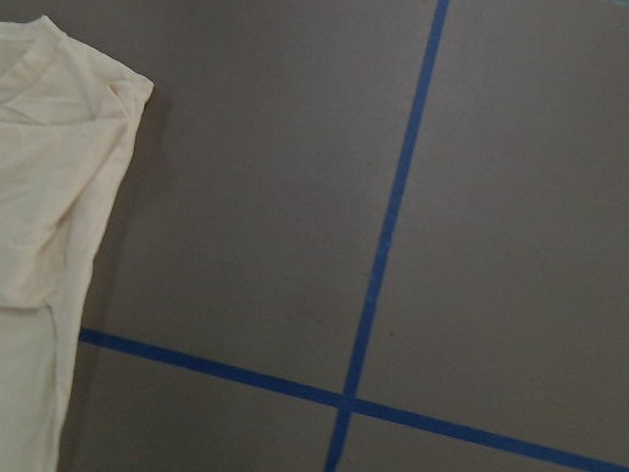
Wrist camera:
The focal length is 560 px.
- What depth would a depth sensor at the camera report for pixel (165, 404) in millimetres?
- 405 mm
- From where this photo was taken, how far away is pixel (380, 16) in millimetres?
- 491 mm
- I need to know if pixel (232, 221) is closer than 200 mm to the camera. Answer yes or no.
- no
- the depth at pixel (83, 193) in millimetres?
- 417 mm
